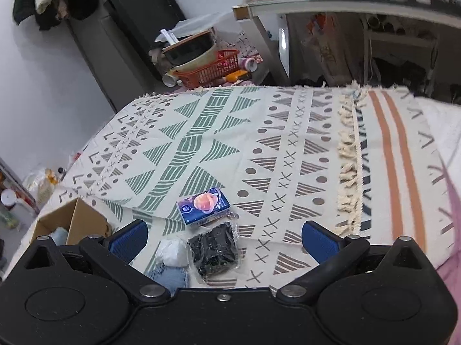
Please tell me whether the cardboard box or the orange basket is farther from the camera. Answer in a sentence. The orange basket is further.
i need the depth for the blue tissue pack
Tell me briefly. Looks like 34.7 cm.
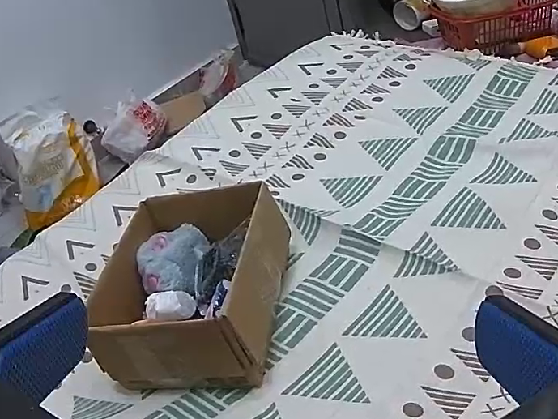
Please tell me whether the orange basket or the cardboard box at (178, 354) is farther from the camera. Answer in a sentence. The orange basket is further.
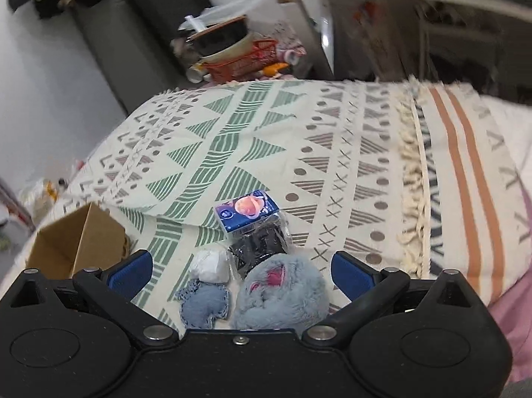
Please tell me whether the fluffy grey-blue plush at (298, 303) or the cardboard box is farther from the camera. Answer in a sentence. The cardboard box is further.
